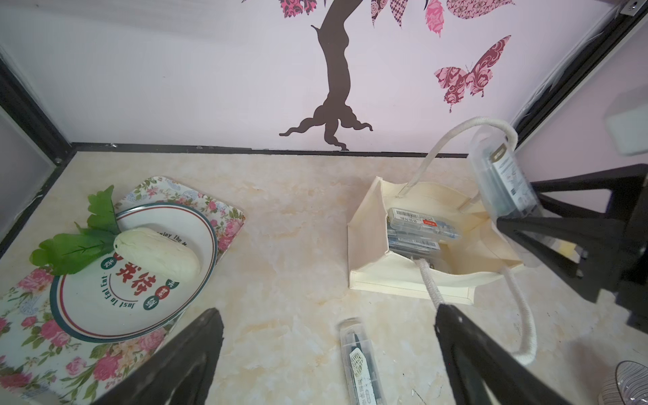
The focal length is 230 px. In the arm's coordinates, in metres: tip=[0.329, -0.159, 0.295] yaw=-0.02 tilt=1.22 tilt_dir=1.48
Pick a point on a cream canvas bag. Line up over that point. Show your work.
Cream canvas bag: pixel (403, 280)
Spot straight below the gripper: (289, 387)
Offset right in the picture ≈ 0.171 m
Offset up in the picture ≈ 0.127 m
Picture right, in the arm's axes = (cos(yaw), sin(yaw)) = (cos(-0.02), sin(-0.02)) = (1.000, -0.020)
Picture up, in the arm's axes = (-sin(yaw), cos(yaw)) = (0.020, 1.000)
Move = offset right × picture right + offset up × picture up = 0.171 × (1.000, -0.020) + 0.127 × (0.020, 1.000) = (0.174, 0.124) m
New position = tip + move = (0.329, -0.159) + (0.174, 0.124) = (0.503, -0.035) m
Distance to move = √(0.174² + 0.124²) = 0.214 m
Lined up already (within 0.02 m)? 0.214 ≥ 0.02, so no
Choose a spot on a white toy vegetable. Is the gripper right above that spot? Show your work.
White toy vegetable: pixel (157, 252)
Spot straight below the gripper: (289, 387)
Offset right in the picture ≈ -0.200 m
Offset up in the picture ≈ 0.133 m
Picture right, in the arm's axes = (cos(yaw), sin(yaw)) = (cos(-0.02), sin(-0.02)) = (1.000, -0.020)
Picture up, in the arm's axes = (-sin(yaw), cos(yaw)) = (0.020, 1.000)
Move = offset right × picture right + offset up × picture up = -0.200 × (1.000, -0.020) + 0.133 × (0.020, 1.000) = (-0.197, 0.137) m
New position = tip + move = (0.329, -0.159) + (-0.197, 0.137) = (0.132, -0.022) m
Distance to move = √((-0.197)² + 0.137²) = 0.240 m
Lined up (within 0.02 m)? 0.240 ≥ 0.02, so no
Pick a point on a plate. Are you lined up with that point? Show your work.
Plate: pixel (105, 308)
Spot straight below the gripper: (289, 387)
Offset right in the picture ≈ -0.255 m
Offset up in the picture ≈ 0.076 m
Picture right, in the arm's axes = (cos(yaw), sin(yaw)) = (cos(-0.02), sin(-0.02)) = (1.000, -0.020)
Picture up, in the arm's axes = (-sin(yaw), cos(yaw)) = (0.020, 1.000)
Move = offset right × picture right + offset up × picture up = -0.255 × (1.000, -0.020) + 0.076 × (0.020, 1.000) = (-0.253, 0.081) m
New position = tip + move = (0.329, -0.159) + (-0.253, 0.081) = (0.076, -0.078) m
Distance to move = √((-0.253)² + 0.081²) = 0.266 m
Lined up (within 0.02 m)? 0.266 ≥ 0.02, so no
